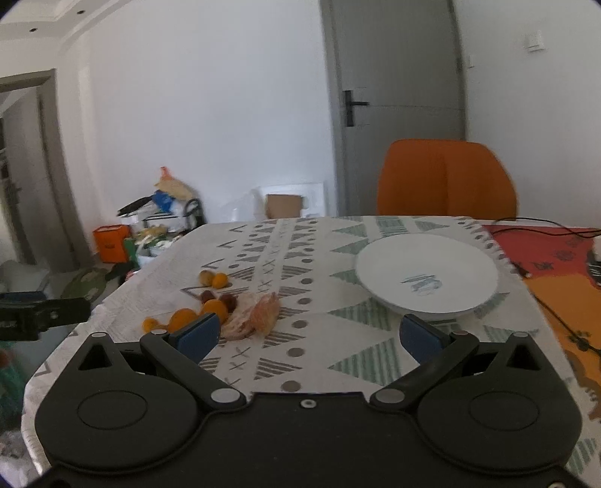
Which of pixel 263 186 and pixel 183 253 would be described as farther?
pixel 263 186

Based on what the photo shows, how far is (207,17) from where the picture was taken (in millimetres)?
1384

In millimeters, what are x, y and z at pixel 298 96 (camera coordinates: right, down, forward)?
(-66, -969, 1603)

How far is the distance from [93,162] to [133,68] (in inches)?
38.82

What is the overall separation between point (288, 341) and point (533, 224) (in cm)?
66.6

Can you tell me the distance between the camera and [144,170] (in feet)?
6.448

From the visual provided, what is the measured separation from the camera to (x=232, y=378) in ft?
0.879

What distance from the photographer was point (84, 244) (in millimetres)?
2153

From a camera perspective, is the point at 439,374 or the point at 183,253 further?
the point at 183,253

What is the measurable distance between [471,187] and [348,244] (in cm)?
56.4

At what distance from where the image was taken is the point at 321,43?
1.422 metres

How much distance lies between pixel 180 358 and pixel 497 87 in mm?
1616

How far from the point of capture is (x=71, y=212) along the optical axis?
6.544 feet

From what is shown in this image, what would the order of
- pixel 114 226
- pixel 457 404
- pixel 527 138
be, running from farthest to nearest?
pixel 114 226 → pixel 527 138 → pixel 457 404

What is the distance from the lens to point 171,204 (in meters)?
1.801

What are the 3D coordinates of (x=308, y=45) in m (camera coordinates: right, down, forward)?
(0.001, -1.289, 1.437)

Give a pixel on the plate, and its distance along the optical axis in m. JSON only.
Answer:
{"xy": [469, 262], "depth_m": 0.378}

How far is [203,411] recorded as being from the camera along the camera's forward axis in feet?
0.176
